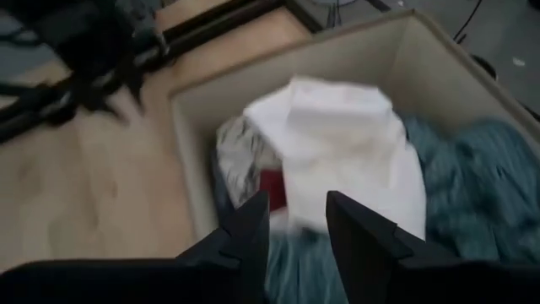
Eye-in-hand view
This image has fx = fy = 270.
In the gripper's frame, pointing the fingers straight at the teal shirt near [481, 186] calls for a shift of 16.9 cm to the right and 5.1 cm down.
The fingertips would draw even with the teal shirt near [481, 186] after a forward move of 11.3 cm.
